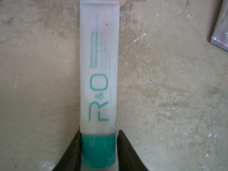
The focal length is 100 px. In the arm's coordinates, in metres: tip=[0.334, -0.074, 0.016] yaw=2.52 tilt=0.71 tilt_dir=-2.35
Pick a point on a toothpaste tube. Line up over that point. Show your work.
Toothpaste tube: at (98, 65)
Spot straight below the gripper: (101, 135)
Error right in the image ≈ -0.004 m
Error up in the image ≈ 0.059 m
Image right, in the arm's axes = (cos(yaw), sin(yaw)) = (cos(2.52), sin(2.52)) = (-0.813, 0.582)
Image up, in the arm's axes = (-sin(yaw), cos(yaw)) = (-0.582, -0.813)
Move = error right × image right + error up × image up = -0.004 × (-0.813, 0.582) + 0.059 × (-0.582, -0.813) = (-0.031, -0.050) m
Target = tip + move = (0.334, -0.074) + (-0.031, -0.050) = (0.303, -0.124) m
Length of the move = √((-0.031)² + (-0.050)²) = 0.059 m
Already lined up (within 0.02 m)? 0.059 ≥ 0.02, so no
